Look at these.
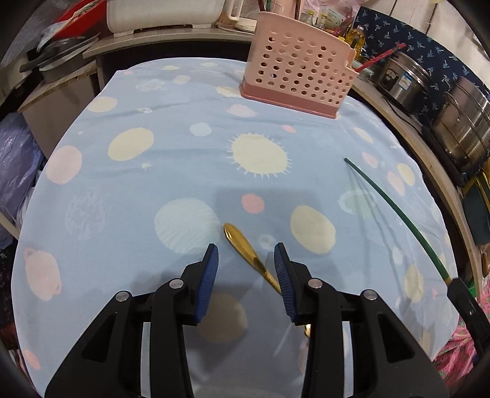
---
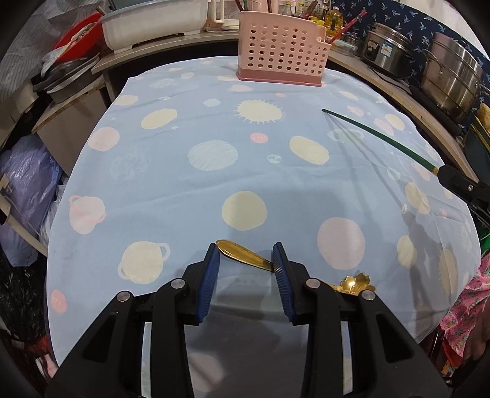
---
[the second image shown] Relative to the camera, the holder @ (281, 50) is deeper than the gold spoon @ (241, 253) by 138 millimeters.
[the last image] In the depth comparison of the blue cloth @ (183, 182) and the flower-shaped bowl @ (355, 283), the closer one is the flower-shaped bowl.
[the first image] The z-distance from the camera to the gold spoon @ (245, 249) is 132 millimeters.
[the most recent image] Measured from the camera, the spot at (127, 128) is 203 millimeters away.
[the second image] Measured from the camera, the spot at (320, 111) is 257 millimeters away.
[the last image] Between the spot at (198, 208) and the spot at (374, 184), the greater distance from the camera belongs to the spot at (374, 184).
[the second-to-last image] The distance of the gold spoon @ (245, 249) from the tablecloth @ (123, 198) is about 106 millimeters.
